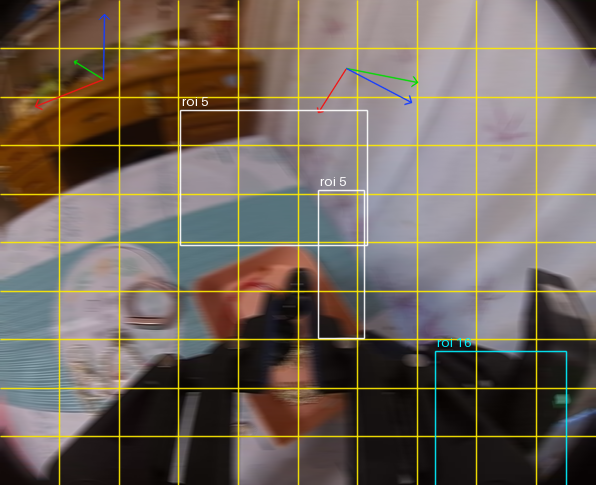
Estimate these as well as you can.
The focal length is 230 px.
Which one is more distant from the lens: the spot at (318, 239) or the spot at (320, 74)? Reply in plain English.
Probably the spot at (320, 74).
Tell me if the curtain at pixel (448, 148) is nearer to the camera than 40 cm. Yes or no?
yes
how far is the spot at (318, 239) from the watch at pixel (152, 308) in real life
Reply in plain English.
roughly 24 cm
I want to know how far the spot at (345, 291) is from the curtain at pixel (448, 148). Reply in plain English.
Best guess: 23 cm.
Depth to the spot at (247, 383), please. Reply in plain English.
I'd estimate 7 cm.
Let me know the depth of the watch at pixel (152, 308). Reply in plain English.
The camera is 22 cm from the watch at pixel (152, 308).
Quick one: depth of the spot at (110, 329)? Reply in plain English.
The spot at (110, 329) sits about 19 cm away.
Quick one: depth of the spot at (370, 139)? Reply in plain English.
Its depth is about 38 cm.
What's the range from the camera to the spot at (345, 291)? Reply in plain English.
Depth: 29 cm.
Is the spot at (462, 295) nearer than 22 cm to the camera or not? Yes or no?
no
